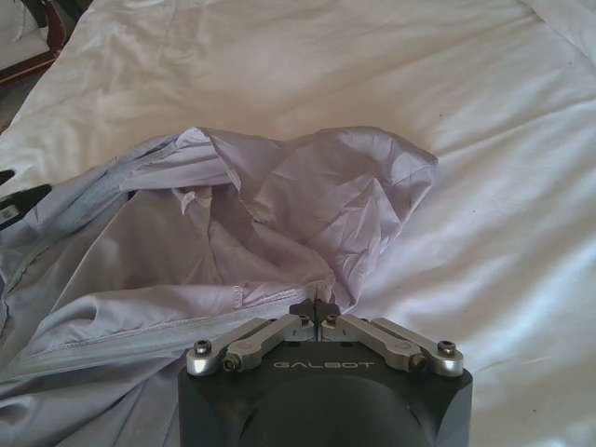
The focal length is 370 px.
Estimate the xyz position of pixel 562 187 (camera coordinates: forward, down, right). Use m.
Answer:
(0.310, -0.033, 0.232)

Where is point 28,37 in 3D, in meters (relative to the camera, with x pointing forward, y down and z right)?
(2.572, -1.341, -1.880)

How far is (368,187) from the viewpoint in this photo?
348 mm

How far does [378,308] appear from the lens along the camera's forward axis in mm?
301

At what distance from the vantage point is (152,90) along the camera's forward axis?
26.83 inches

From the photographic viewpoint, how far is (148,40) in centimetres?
88.9

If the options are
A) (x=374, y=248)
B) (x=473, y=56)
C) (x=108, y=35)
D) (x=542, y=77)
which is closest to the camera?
(x=374, y=248)

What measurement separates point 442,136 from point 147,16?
1.029 m

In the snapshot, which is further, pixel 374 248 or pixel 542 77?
pixel 542 77

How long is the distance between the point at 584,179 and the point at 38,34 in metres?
3.319

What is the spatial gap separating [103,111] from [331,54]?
1.469 ft

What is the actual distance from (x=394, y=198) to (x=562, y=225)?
5.32 inches

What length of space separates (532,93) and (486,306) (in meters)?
0.248

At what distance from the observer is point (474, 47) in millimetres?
450

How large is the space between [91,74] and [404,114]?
794 millimetres

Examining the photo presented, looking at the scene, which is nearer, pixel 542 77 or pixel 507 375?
pixel 507 375

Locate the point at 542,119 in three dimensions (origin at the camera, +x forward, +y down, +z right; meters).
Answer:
(0.356, -0.105, 0.246)

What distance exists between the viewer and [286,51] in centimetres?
62.3

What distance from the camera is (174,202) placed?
16.74 inches

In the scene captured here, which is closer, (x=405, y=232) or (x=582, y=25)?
(x=405, y=232)

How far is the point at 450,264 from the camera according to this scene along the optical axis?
0.302 metres

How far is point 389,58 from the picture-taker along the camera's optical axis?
20.19 inches

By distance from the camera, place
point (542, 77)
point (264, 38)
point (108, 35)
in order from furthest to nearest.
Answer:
1. point (108, 35)
2. point (264, 38)
3. point (542, 77)
